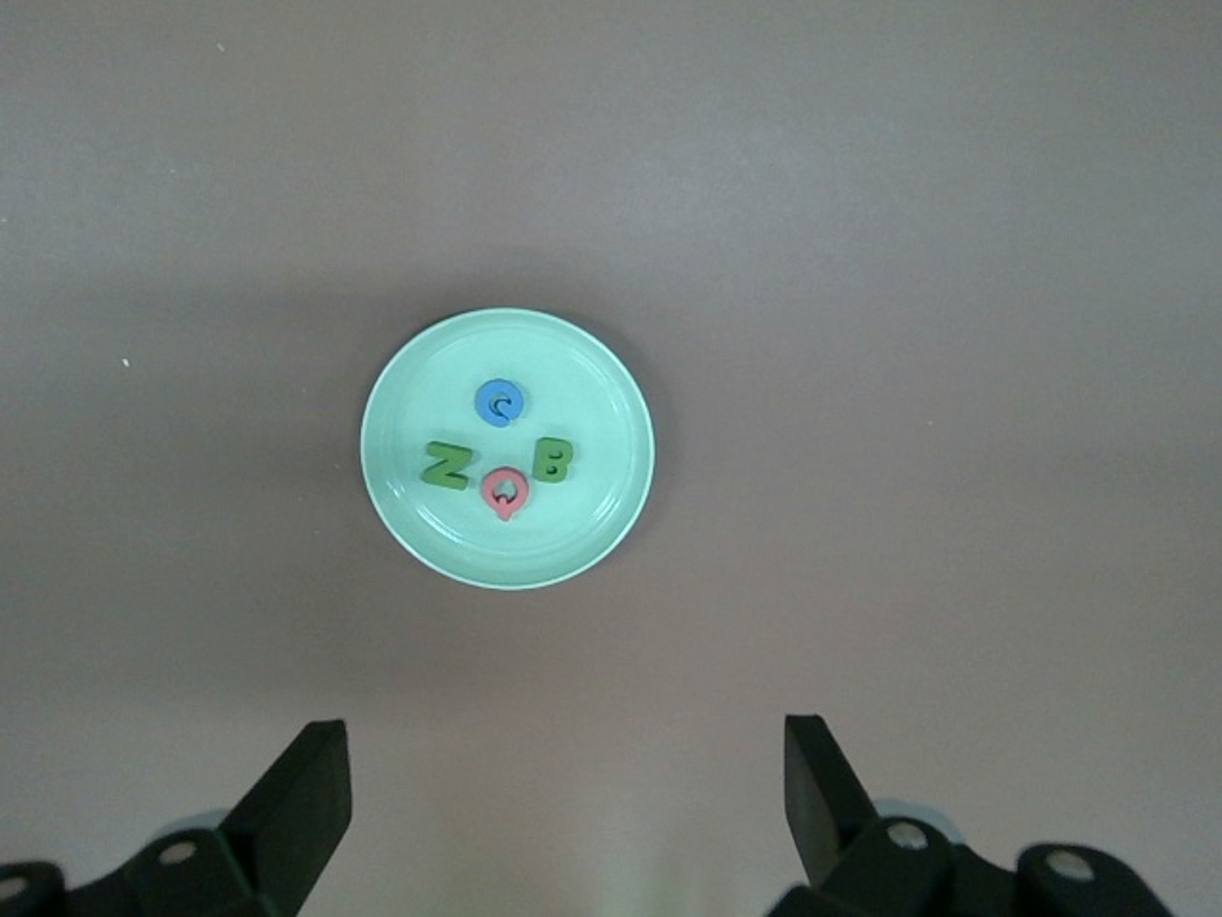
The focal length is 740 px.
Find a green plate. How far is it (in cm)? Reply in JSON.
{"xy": [506, 430], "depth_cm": 51.7}
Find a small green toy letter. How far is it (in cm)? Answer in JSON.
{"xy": [455, 457], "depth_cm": 51.5}
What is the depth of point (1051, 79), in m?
0.473
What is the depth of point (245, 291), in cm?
48.7
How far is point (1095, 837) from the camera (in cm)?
64.2
